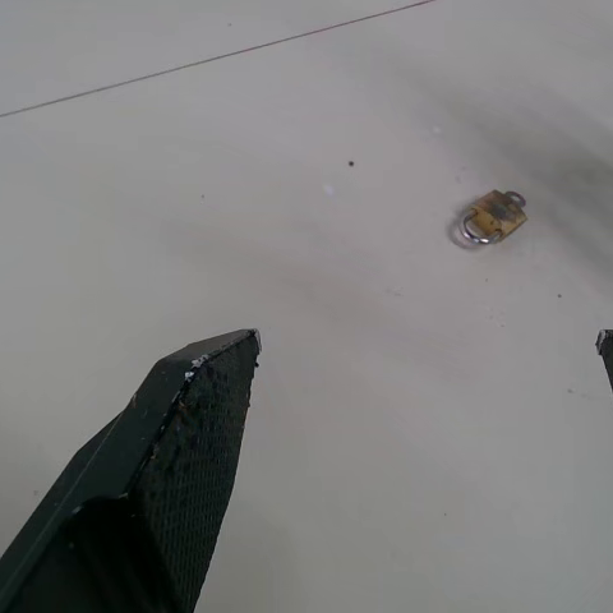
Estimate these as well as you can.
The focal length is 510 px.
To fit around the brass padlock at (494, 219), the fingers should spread one inch.
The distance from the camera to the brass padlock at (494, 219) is nine inches.
